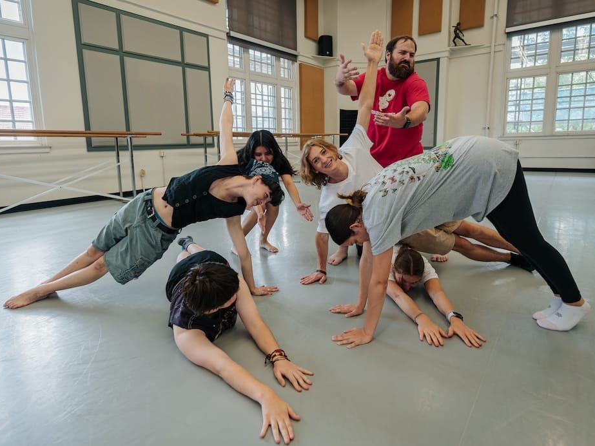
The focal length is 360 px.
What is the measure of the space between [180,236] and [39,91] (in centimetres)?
338

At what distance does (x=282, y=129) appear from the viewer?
30.1ft

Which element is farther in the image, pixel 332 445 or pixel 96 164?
pixel 96 164

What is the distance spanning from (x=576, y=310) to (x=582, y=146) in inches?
351

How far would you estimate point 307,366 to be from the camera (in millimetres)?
1301

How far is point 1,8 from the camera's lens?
14.5ft

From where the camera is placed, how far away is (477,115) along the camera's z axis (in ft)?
29.9

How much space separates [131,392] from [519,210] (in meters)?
1.51

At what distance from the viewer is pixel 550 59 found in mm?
8254

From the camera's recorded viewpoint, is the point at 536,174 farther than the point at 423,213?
Yes

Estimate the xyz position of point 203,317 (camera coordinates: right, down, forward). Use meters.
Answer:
(-0.36, 0.36, 1.40)

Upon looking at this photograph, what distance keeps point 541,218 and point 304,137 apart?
22.1 feet

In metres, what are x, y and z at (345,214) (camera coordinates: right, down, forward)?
(0.17, -0.03, 1.32)

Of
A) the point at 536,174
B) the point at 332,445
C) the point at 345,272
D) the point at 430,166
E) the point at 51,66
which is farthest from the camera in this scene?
the point at 536,174

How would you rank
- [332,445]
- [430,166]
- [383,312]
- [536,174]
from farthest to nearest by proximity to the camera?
[536,174]
[383,312]
[430,166]
[332,445]

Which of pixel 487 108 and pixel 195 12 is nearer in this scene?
pixel 195 12

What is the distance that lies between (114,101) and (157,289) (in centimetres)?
447

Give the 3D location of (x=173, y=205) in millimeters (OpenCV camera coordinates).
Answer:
(-608, -87, 1800)

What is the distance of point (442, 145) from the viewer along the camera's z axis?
4.64ft

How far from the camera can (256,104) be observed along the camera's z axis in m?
8.48

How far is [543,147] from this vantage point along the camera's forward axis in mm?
8642

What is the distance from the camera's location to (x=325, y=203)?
217cm

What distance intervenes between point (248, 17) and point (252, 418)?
827cm
